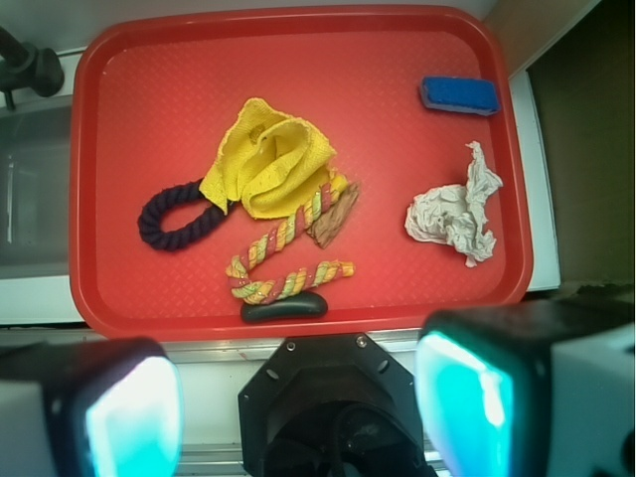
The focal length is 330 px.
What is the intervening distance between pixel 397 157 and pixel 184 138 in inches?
8.19

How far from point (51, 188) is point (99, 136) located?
2.96 inches

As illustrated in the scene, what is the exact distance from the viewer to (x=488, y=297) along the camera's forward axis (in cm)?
30.3

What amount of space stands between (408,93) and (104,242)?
33.1cm

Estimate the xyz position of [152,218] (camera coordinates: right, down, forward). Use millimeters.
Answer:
(-138, -23, 298)

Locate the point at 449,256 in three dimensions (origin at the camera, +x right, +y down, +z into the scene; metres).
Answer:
(0.140, 0.013, 0.308)

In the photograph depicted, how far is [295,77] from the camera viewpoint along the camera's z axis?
320 mm

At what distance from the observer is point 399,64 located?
32.5 cm

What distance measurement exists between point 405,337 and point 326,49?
0.956ft

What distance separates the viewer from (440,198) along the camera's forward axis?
1.002 ft

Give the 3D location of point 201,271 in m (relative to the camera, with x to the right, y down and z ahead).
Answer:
(-0.093, 0.026, 0.301)

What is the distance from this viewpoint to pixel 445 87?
31.1 cm

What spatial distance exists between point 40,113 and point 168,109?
0.483 ft

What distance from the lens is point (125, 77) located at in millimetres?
315

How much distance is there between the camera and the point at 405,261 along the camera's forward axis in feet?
1.01

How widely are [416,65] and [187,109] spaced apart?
235mm

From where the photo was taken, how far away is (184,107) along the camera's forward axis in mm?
315

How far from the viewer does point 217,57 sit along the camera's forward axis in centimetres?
32.0
